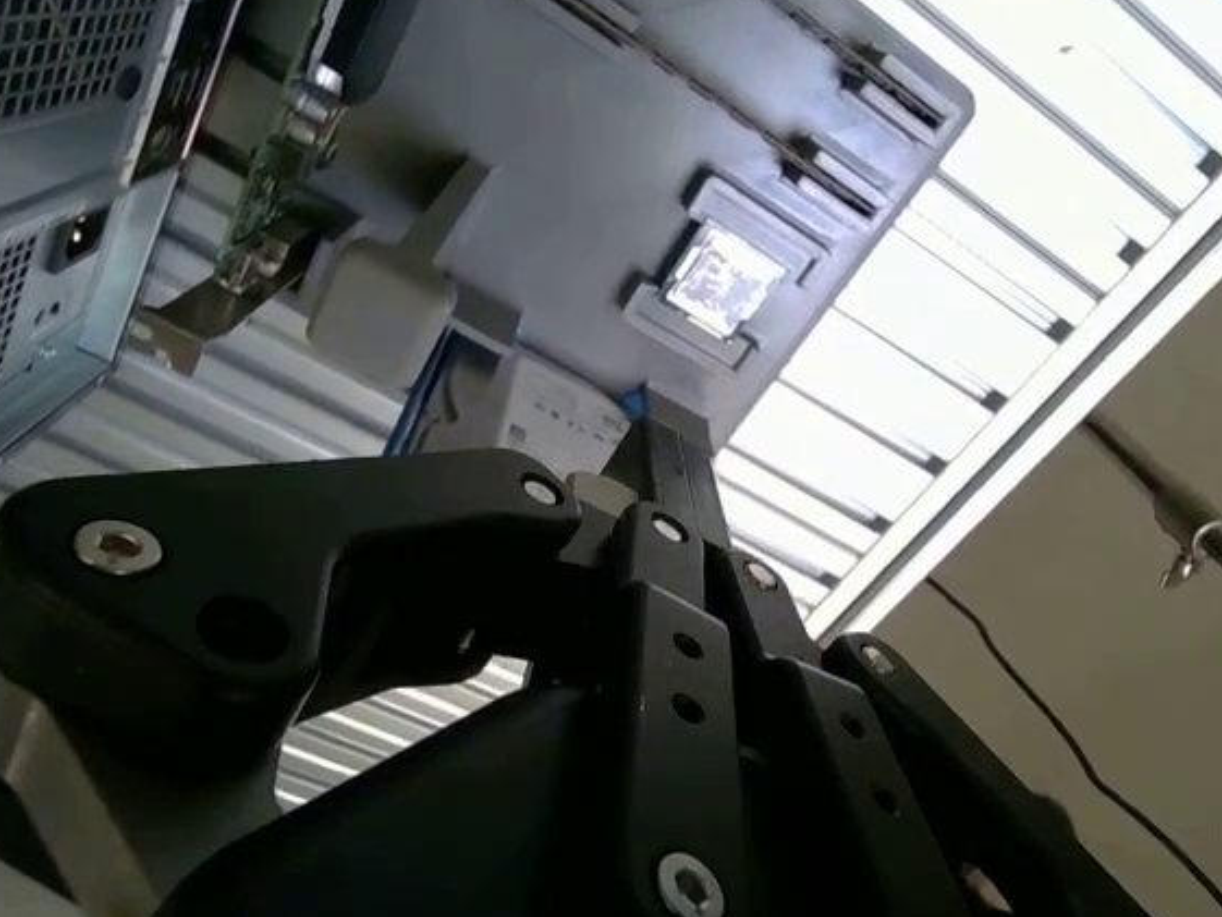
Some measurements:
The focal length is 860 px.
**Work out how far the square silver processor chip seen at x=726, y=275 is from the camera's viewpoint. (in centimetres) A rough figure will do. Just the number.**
33

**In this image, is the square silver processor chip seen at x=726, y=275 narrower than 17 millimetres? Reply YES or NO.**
NO.

